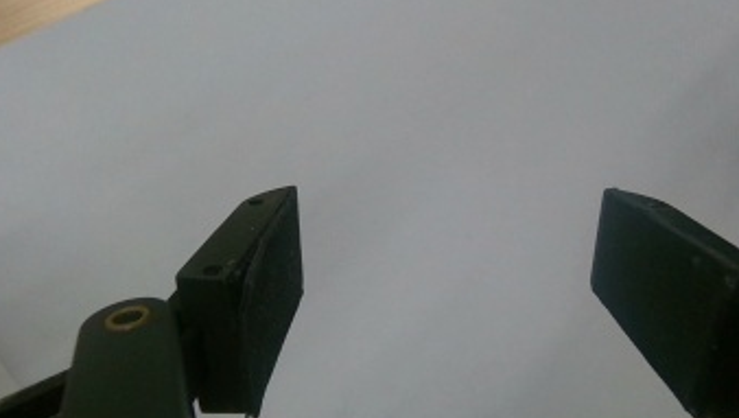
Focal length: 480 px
Between the surface at (x=394, y=305) and the surface at (x=353, y=184), the distance is 6.7 cm.
The z-distance from the camera to the surface at (x=353, y=184) is 25.0 cm.
Measured from the camera, the surface at (x=528, y=265) is 23.7 cm away.
The estimated depth of the surface at (x=16, y=252) from the camera is 22.1 cm.
The z-distance from the camera to the surface at (x=409, y=128) is 27.0 cm.
